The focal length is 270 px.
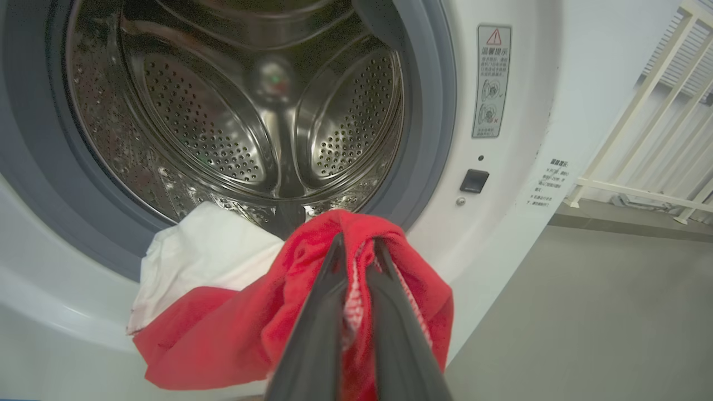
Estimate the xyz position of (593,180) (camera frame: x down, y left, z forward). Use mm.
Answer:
(-92, -1277, 1430)

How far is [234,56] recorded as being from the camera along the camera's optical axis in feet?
1.341

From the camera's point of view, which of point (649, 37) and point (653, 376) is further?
point (653, 376)

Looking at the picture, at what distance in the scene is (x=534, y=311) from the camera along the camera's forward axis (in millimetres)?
779

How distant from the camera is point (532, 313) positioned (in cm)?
76.9

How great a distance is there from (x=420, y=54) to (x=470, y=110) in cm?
6.1

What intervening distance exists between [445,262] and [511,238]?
2.71 inches

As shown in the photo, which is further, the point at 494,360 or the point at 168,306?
the point at 494,360

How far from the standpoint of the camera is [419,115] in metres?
0.219

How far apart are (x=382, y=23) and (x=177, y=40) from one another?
333mm

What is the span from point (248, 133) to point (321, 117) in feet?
0.444

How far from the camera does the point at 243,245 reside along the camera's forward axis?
0.260 metres

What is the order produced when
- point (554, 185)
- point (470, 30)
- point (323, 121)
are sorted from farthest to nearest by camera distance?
1. point (323, 121)
2. point (554, 185)
3. point (470, 30)

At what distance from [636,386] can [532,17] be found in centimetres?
93.3

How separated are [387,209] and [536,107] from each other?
0.148 metres

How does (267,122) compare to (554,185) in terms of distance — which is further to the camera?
(267,122)

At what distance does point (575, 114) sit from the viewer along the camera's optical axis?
21.0 cm

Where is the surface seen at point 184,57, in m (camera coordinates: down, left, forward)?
(-0.203, 0.251, 0.382)

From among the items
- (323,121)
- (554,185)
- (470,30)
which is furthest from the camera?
(323,121)

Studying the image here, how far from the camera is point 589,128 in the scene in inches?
8.64

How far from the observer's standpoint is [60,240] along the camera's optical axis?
0.654 feet

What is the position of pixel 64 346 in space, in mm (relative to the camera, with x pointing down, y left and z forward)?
(139, 273, 235)

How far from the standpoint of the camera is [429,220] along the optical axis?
264 millimetres
